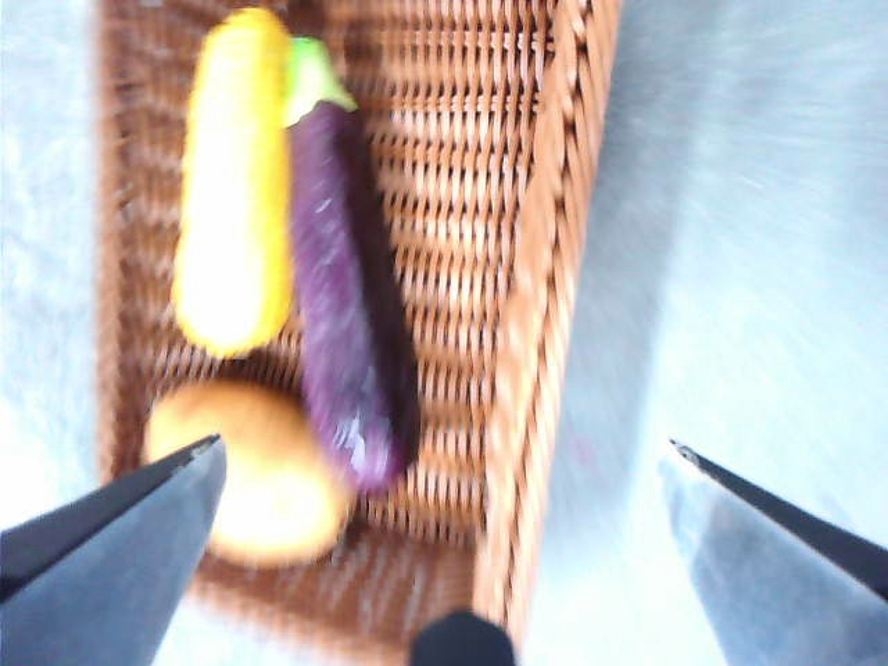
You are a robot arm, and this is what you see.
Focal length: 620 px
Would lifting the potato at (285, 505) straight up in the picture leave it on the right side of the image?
No.
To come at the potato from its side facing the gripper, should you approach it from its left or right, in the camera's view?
Right.
